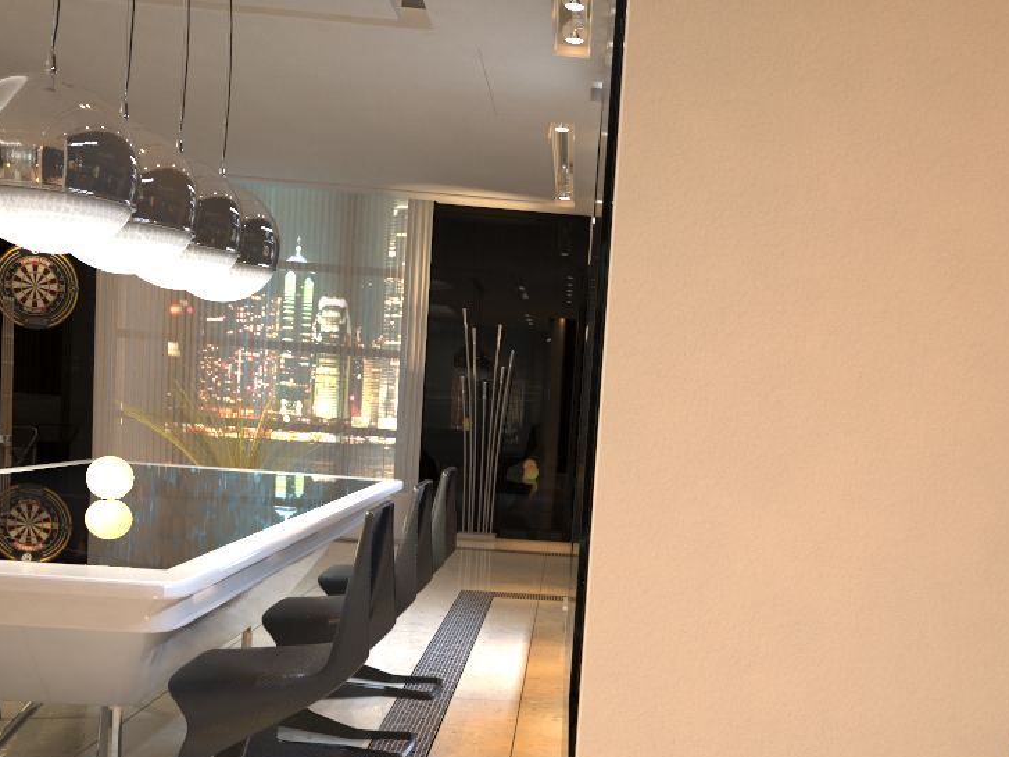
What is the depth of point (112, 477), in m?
3.518
